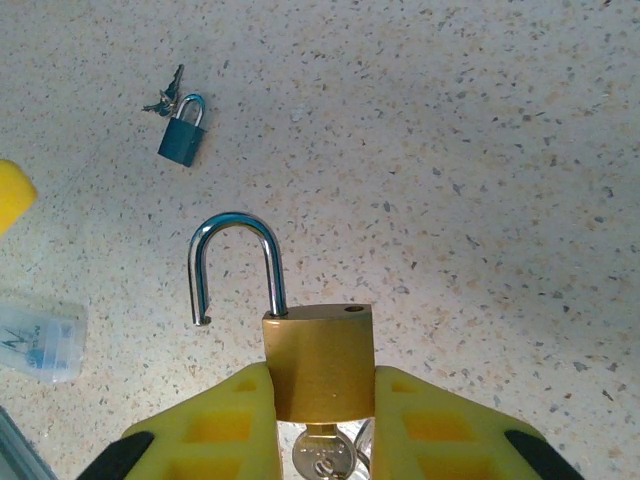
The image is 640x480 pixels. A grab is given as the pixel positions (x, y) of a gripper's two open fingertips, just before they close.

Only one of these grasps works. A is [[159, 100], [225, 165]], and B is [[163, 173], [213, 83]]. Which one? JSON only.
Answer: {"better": "B", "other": "blocked"}

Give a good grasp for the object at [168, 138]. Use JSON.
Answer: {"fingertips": [[153, 125], [230, 136]]}

